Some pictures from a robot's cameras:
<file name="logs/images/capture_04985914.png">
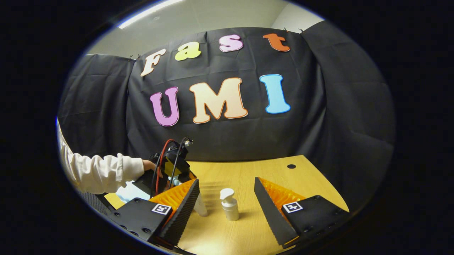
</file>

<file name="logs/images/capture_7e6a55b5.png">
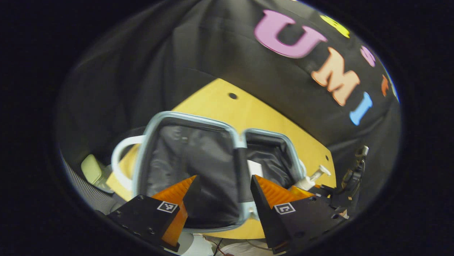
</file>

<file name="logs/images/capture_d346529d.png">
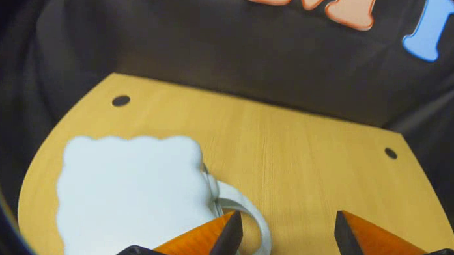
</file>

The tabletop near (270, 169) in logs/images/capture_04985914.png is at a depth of 23 inches.
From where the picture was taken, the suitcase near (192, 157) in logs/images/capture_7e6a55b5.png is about 10 inches away.
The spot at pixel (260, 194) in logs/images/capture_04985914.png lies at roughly 4 inches from the camera.
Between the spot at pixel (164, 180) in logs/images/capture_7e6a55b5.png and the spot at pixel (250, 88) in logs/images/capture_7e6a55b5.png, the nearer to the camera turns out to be the spot at pixel (164, 180) in logs/images/capture_7e6a55b5.png.
